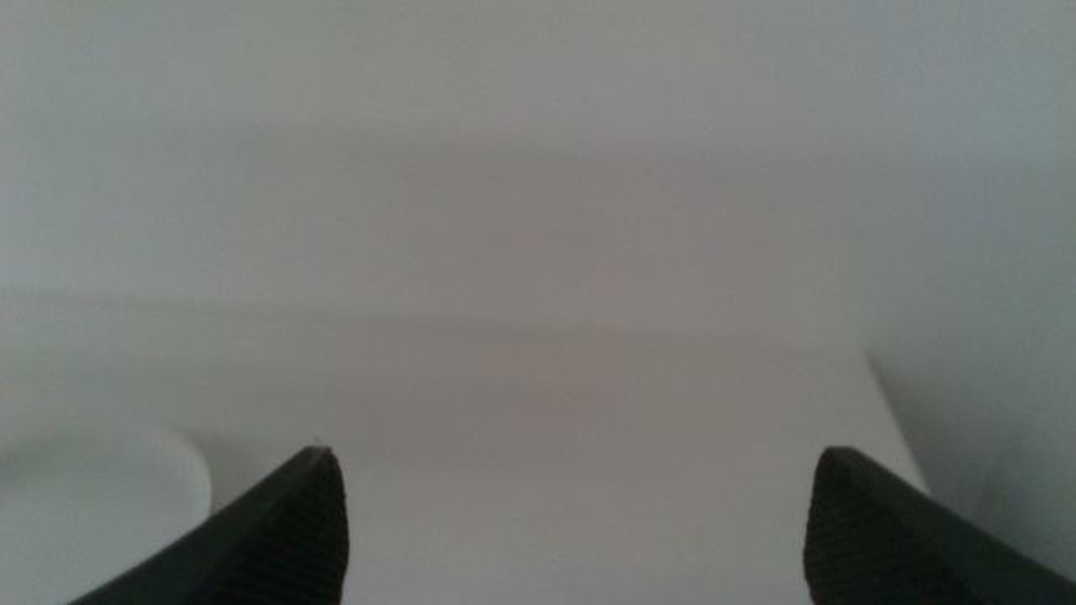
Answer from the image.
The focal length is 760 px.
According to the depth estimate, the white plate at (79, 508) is forty-four centimetres from the camera.
